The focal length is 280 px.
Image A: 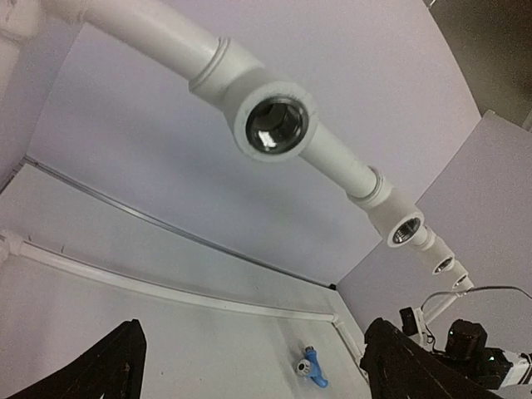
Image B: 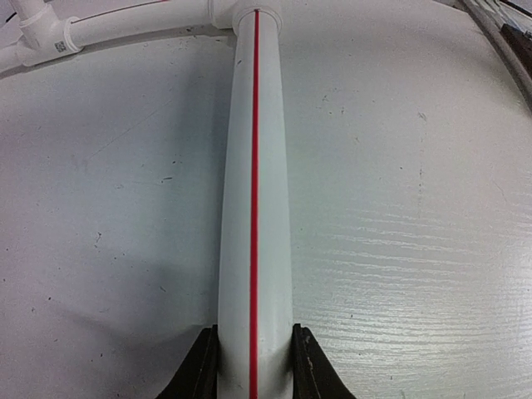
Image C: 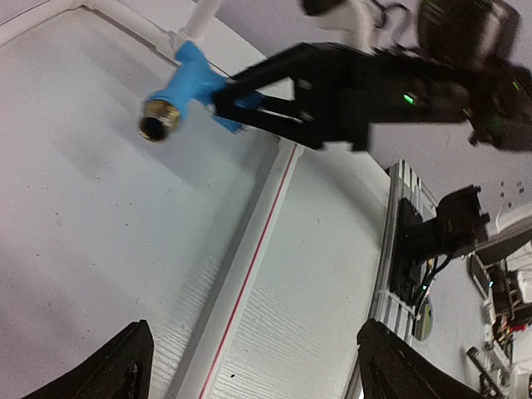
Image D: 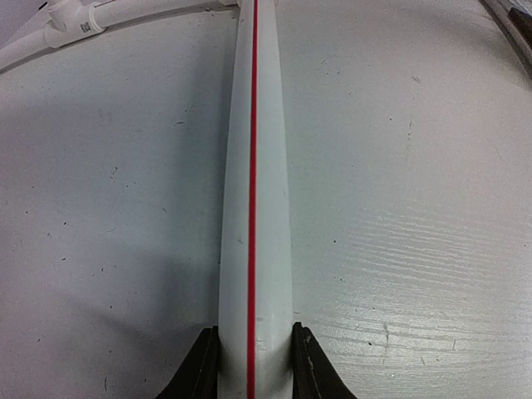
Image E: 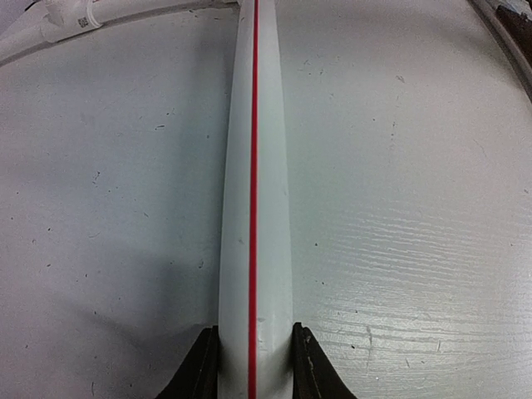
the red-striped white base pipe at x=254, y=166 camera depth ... 12.1 cm
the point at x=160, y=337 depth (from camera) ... 10.2 cm
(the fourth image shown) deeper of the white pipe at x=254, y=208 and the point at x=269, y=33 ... the point at x=269, y=33
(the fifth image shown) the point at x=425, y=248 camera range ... 11.1 cm
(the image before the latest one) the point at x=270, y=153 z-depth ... 12.5 cm
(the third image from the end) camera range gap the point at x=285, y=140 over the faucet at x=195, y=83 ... 19.5 cm
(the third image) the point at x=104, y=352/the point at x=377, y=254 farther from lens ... the point at x=377, y=254
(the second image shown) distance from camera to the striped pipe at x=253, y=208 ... 9.7 cm
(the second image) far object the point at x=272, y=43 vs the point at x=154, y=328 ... the point at x=272, y=43
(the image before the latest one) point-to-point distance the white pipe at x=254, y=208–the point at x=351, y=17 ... 19.2 cm
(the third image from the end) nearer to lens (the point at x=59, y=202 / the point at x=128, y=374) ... the point at x=128, y=374
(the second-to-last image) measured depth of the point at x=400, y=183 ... 12.5 cm
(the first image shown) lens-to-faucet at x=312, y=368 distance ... 53.4 cm
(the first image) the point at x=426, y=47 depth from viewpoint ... 64.3 cm
